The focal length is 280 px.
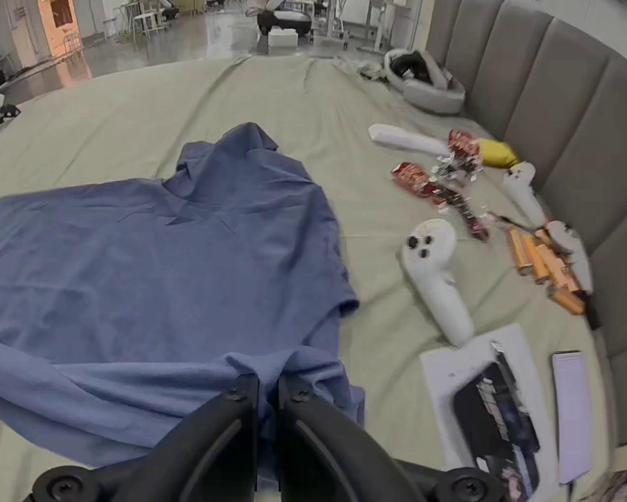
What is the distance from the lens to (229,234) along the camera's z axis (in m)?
0.290

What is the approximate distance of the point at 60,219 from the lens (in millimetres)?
267

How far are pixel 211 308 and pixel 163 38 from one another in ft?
16.687

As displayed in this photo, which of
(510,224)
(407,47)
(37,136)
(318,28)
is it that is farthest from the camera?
(318,28)

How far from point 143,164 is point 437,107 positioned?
60.7 centimetres

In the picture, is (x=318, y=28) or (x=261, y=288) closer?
(x=261, y=288)

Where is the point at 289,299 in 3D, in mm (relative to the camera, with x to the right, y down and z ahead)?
(-22, 45, 253)

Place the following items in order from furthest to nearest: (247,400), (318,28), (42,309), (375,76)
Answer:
(318,28), (375,76), (42,309), (247,400)

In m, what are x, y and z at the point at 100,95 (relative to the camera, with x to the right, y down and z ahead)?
(-0.560, -0.443, 0.528)

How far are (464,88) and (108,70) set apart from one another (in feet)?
13.126

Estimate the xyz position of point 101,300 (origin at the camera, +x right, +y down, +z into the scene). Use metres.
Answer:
(-0.210, 0.049, 0.218)

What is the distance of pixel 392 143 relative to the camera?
43.8 centimetres

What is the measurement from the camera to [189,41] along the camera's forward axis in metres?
2.951

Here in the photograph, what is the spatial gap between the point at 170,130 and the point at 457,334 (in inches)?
20.09

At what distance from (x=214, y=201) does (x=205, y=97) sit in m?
0.341

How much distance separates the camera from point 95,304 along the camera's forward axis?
21.4 cm

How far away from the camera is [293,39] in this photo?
100.83 inches

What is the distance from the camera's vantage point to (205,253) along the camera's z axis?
270 millimetres

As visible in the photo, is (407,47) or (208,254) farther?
(407,47)

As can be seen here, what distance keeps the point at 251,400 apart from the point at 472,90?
79.1cm

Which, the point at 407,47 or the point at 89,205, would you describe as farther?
the point at 407,47

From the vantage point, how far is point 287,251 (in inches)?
11.14

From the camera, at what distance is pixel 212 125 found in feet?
1.401
